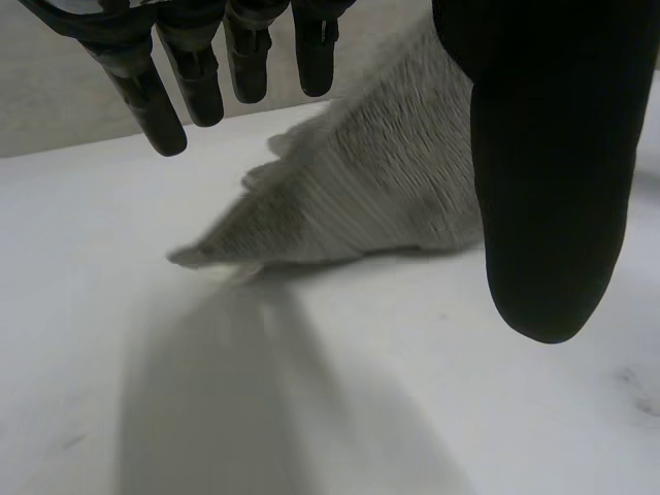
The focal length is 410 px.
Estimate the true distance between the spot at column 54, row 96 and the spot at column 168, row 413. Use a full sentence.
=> The direct distance between the spot at column 54, row 96 and the spot at column 168, row 413 works out to 53.7cm.
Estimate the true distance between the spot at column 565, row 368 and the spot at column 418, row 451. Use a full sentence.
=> The direct distance between the spot at column 565, row 368 and the spot at column 418, row 451 works out to 15.7cm.
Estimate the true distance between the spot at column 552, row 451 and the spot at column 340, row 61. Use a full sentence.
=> The direct distance between the spot at column 552, row 451 and the spot at column 340, row 61 works out to 66.3cm.
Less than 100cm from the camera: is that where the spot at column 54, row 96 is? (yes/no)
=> yes
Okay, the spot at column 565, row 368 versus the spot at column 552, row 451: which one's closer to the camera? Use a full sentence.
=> Looking at the spot at column 565, row 368 and the spot at column 552, row 451, the camera sits closer to the spot at column 552, row 451.
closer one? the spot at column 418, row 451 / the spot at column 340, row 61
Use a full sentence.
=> In the comparison between the spot at column 418, row 451 and the spot at column 340, row 61, the closer to the camera is the spot at column 418, row 451.
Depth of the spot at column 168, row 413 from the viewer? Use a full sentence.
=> From the lens, the spot at column 168, row 413 is about 29.8cm away.
